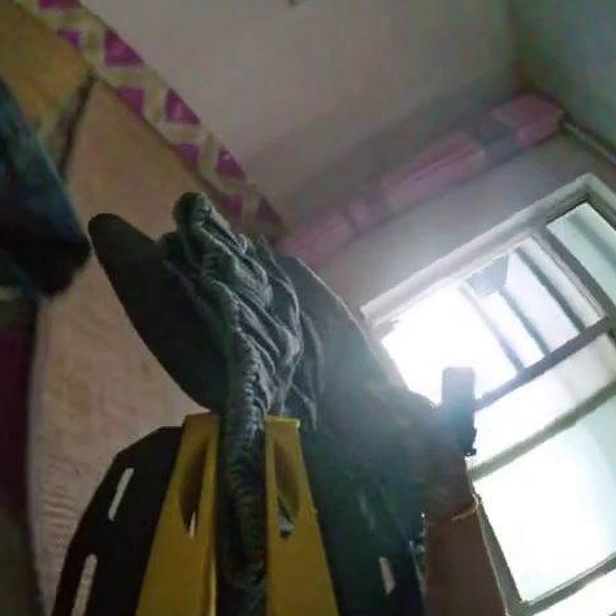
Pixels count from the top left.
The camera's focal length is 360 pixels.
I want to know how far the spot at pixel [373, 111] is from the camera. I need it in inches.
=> It's 85.8 in away.
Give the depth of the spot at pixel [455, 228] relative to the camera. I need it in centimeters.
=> About 217.4 cm from the camera.
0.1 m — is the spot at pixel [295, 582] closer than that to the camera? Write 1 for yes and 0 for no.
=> 1
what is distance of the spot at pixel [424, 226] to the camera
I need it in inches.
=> About 89.0 in from the camera.
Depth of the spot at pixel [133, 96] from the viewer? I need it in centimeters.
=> Estimated at 160.5 cm.
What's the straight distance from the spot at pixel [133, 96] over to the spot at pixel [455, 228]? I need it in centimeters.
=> Approximately 187.5 cm.
